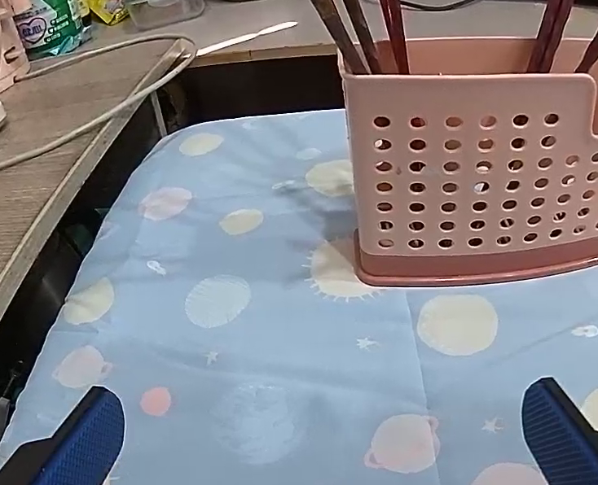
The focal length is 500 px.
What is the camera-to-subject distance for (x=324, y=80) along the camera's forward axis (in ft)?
2.266

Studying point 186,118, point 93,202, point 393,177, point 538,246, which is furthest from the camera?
point 186,118

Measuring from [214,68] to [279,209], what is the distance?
1.251ft

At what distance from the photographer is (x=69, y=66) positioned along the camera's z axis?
588mm

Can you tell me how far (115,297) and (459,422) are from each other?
0.251 m

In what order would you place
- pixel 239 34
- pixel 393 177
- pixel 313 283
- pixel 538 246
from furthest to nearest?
pixel 239 34 → pixel 313 283 → pixel 538 246 → pixel 393 177

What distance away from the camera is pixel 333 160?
451 millimetres

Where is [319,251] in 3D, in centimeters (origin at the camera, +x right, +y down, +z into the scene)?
(1.5, 0.6, 36.3)

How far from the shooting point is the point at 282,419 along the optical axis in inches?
10.44

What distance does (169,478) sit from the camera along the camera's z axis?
0.800 feet

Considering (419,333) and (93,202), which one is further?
(93,202)

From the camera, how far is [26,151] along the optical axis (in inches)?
16.27

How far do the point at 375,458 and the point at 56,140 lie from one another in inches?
14.64

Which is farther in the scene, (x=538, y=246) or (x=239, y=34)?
(x=239, y=34)

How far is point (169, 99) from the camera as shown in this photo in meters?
0.738

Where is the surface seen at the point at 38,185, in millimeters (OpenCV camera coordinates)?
(-212, -45, 366)

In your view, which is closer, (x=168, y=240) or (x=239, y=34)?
(x=168, y=240)

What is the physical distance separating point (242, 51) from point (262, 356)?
44.3 cm

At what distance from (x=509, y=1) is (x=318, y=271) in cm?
63.8

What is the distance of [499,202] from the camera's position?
28.0 cm

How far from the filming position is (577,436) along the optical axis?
8.2 cm

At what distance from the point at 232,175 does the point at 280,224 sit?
90 millimetres

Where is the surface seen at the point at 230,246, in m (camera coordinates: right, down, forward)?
(-0.052, 0.003, 0.378)
